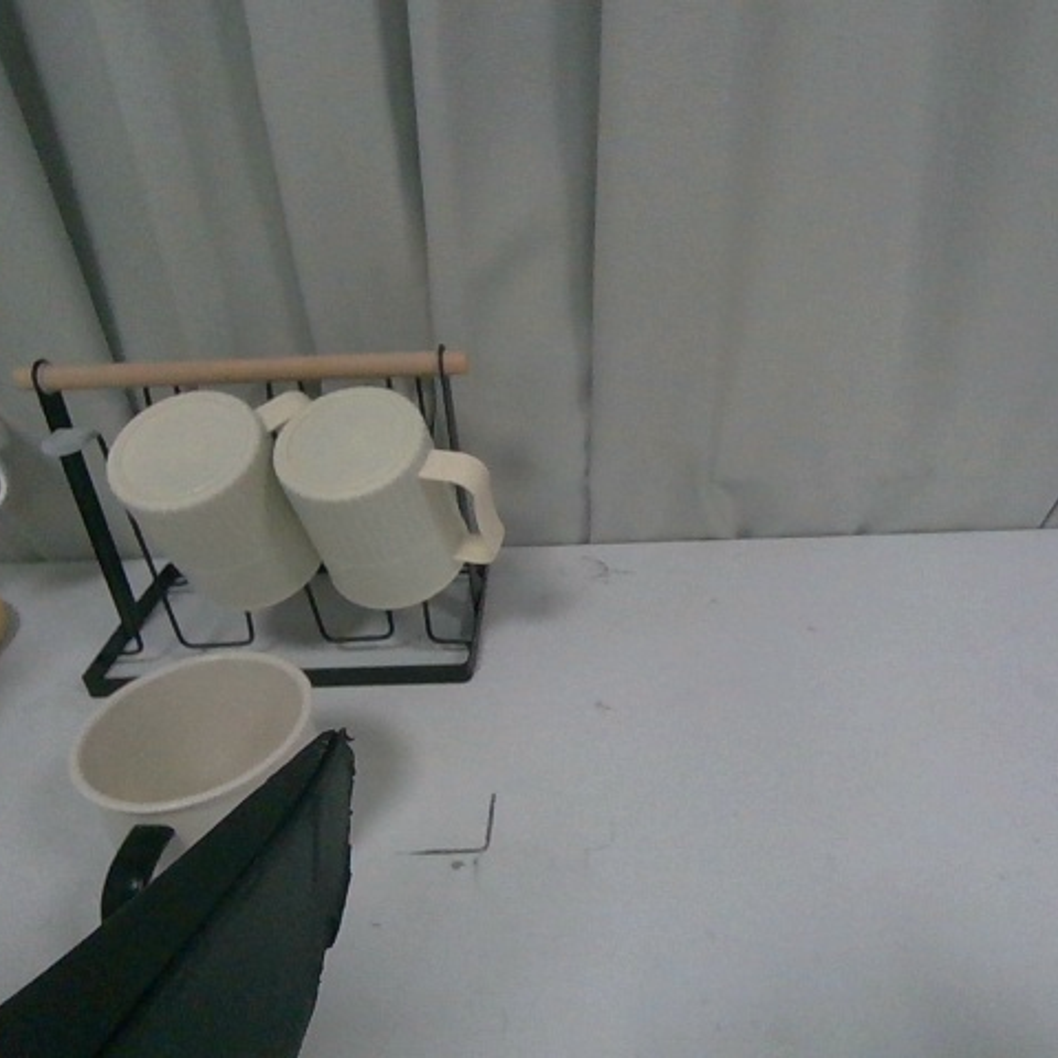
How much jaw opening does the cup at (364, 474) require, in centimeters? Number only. 8.4
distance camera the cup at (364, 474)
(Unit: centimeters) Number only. 41.3
